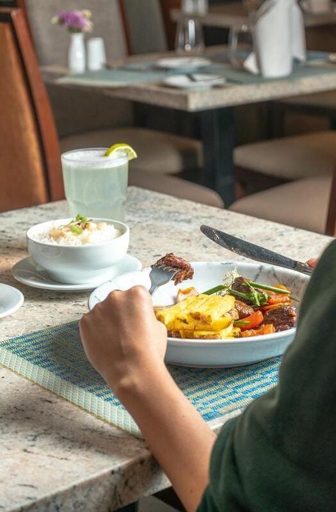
### In person, which is bigger, the white rice bowl or the small white side plate at x=47, y=283? Reply in plain English.
Taking the white rice bowl and the small white side plate at x=47, y=283 at their real sizes, the bigger is the small white side plate.

### Please work out how wide the glass of lemonade at x=95, y=182 is. Report lengths in feet. Reply in plain English.
For the glass of lemonade at x=95, y=182, the width is 0.3 feet.

### Give the 3D distance separating the white plate of food at x=228, y=344 and the white rice bowl at x=79, y=253. Report lengths in feet. Reply in plain English.
Going straight from the white plate of food at x=228, y=344 to the white rice bowl at x=79, y=253 covers 1.1 feet.

### What's the span of the lomo saltado dish along its longest direction? Report lengths in feet. Reply in plain English.
Based on the photo, the length of the lomo saltado dish is estimated at 0.5 feet.

